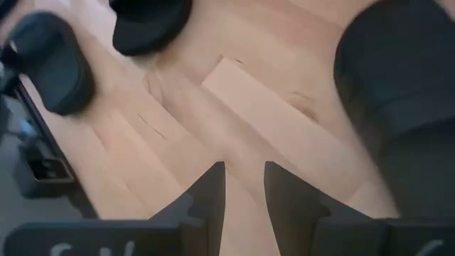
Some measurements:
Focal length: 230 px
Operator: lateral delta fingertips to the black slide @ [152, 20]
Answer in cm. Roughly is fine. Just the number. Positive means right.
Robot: -10
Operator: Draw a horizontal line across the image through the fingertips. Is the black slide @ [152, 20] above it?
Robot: yes
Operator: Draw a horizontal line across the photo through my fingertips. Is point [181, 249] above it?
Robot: no
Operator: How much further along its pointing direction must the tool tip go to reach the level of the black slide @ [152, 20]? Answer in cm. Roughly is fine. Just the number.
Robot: 22
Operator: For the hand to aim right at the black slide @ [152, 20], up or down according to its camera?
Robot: up
